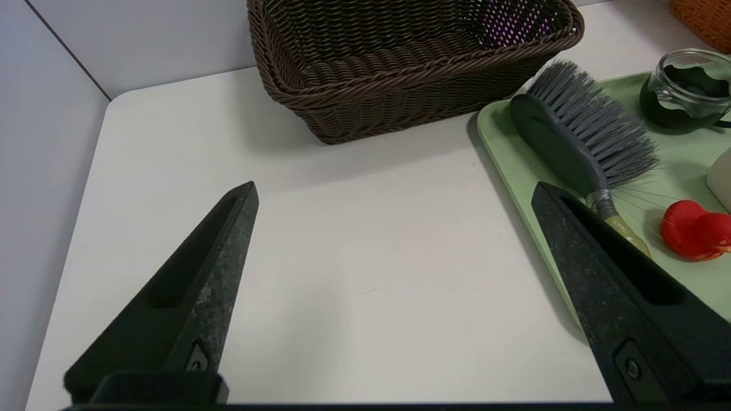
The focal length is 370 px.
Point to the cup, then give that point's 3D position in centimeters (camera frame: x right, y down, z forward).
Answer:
(685, 85), at (31.4, -11.4, 35.4)

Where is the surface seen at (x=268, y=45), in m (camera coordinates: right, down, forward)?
(-0.088, -0.148, 0.343)

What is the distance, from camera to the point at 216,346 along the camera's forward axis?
8.4cm

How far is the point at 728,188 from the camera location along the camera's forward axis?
320mm

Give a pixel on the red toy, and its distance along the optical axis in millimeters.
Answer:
[694,228], 290 millimeters

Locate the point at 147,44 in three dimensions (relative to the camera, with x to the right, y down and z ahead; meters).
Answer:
(-0.259, -0.191, 0.440)

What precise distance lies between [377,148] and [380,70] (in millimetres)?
116

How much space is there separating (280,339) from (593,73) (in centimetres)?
45.5

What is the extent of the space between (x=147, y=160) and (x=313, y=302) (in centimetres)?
26.3

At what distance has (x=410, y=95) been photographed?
345 mm

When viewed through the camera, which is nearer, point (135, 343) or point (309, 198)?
point (135, 343)

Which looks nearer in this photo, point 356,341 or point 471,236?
point 356,341

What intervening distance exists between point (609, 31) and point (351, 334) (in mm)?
507

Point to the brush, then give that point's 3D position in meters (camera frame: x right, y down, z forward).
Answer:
(577,136), at (0.190, -0.059, 0.323)

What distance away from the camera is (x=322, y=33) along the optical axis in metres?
0.448

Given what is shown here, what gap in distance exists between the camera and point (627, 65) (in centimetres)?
44.0

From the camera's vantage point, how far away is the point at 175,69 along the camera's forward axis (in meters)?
0.474

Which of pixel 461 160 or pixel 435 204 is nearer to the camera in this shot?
pixel 435 204

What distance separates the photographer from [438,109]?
0.393 metres

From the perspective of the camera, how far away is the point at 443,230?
337 millimetres
